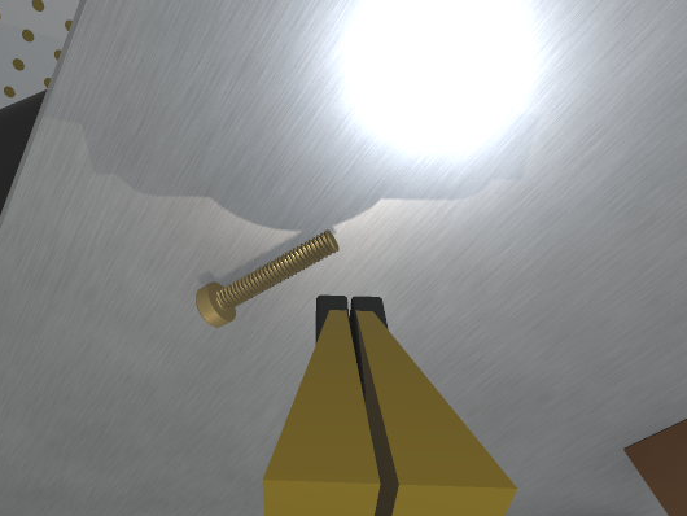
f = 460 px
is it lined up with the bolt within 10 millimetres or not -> No.
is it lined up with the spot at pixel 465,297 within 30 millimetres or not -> No.
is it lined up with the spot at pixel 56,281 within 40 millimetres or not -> No.
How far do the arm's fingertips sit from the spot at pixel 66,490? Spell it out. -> Two hundred four millimetres.
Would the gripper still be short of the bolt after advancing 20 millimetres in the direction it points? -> Yes.
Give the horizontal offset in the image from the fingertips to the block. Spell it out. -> Right: one hundred forty-five millimetres.
